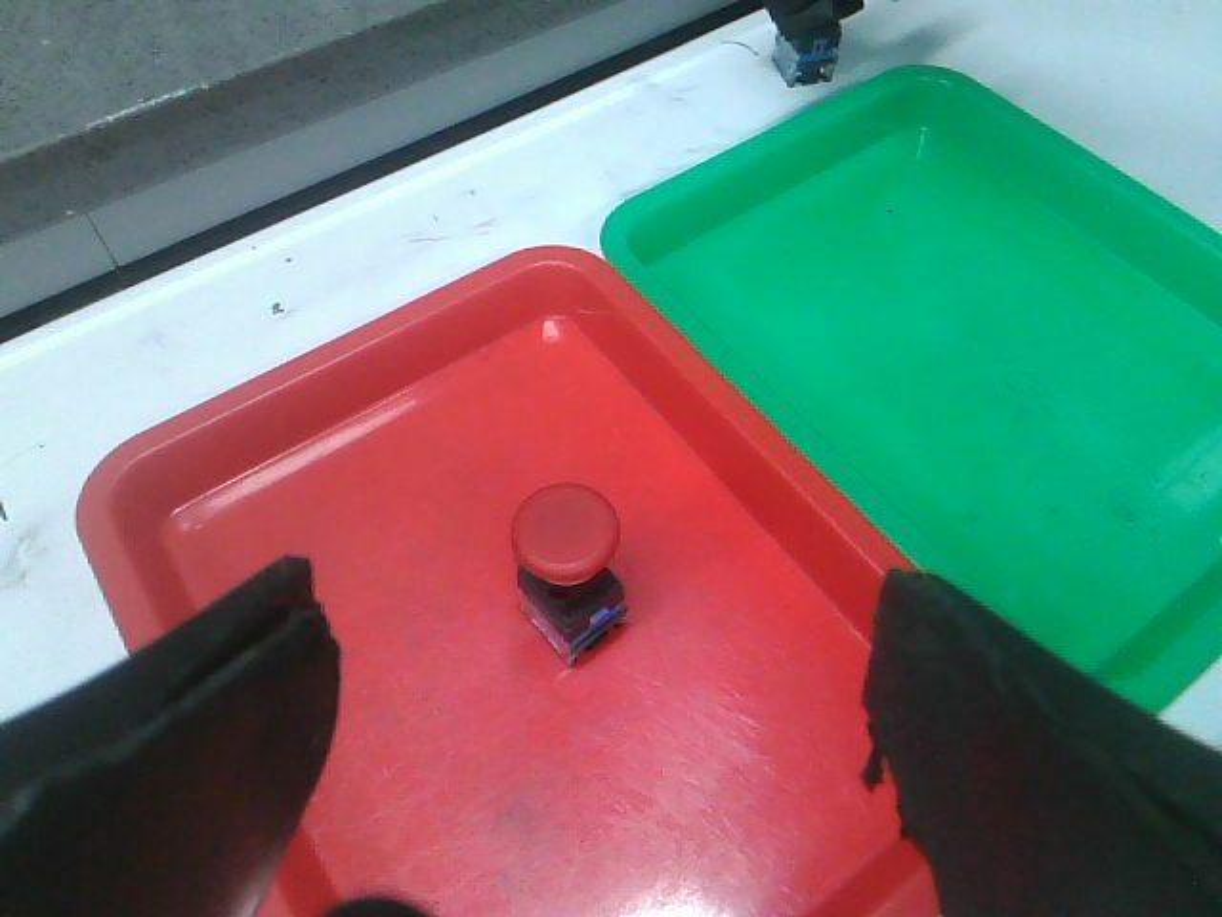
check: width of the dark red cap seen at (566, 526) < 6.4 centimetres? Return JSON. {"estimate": true}
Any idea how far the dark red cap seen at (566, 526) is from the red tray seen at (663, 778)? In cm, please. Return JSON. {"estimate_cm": 10.5}
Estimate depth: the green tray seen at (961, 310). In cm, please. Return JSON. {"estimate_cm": 48.2}
